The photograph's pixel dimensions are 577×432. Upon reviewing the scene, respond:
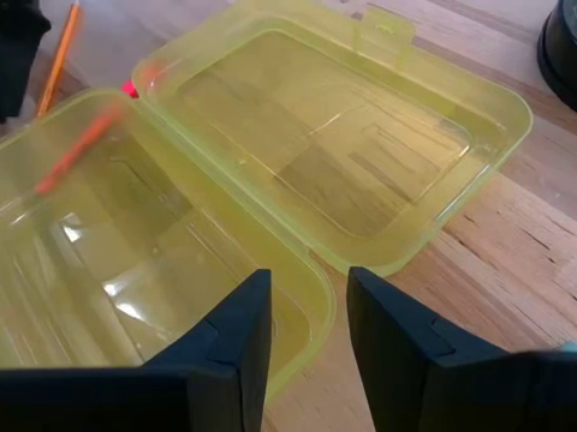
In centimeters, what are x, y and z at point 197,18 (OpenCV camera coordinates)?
(-7.7, -16.7, 32.5)

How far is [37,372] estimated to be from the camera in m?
0.04

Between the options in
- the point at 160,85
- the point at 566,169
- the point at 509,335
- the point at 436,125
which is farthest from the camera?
the point at 160,85

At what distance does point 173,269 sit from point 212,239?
0.03 m

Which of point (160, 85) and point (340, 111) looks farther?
point (160, 85)

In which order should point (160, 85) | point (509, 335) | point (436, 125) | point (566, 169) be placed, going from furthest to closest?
1. point (160, 85)
2. point (436, 125)
3. point (566, 169)
4. point (509, 335)

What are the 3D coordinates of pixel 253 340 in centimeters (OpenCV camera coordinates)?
(-0.7, 2.3, 7.0)

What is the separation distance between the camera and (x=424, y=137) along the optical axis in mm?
230

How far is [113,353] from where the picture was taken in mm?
198

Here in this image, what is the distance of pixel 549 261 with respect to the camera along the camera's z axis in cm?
18.7

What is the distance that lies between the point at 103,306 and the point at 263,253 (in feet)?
0.31

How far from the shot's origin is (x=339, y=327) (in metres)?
0.19

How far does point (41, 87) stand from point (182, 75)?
0.13 meters

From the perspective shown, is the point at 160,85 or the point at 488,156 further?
the point at 160,85

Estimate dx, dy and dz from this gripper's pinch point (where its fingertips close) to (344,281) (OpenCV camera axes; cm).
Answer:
(2.2, 1.4, 8.8)

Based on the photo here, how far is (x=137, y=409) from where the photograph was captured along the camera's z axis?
35mm

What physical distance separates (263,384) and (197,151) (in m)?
0.17

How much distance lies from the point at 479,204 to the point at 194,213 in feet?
0.51

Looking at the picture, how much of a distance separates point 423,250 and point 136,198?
173mm

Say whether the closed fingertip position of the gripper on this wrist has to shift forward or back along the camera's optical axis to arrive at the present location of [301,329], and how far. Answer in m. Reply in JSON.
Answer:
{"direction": "forward", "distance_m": 0.078}

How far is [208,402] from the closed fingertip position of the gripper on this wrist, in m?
0.07

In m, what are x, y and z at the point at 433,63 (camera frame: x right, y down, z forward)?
(0.093, -0.099, 0.254)

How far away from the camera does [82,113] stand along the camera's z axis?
0.818ft

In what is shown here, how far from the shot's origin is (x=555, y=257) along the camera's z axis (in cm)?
18.7

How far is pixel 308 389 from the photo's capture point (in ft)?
0.58

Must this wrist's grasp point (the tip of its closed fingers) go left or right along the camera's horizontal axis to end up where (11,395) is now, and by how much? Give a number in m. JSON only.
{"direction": "left", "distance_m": 0.031}

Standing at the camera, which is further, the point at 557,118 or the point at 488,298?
the point at 557,118
